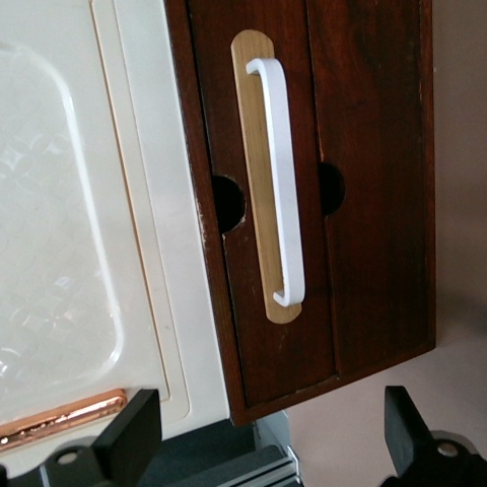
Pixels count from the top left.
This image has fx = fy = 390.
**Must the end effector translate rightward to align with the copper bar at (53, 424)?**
no

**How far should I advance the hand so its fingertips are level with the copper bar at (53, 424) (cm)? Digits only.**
7.6

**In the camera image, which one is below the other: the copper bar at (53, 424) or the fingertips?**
the copper bar at (53, 424)

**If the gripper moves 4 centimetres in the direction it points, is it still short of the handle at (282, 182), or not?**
yes

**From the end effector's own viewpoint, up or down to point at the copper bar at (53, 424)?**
down

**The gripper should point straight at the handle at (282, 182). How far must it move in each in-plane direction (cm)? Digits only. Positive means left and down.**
[-0.3, -7.9]

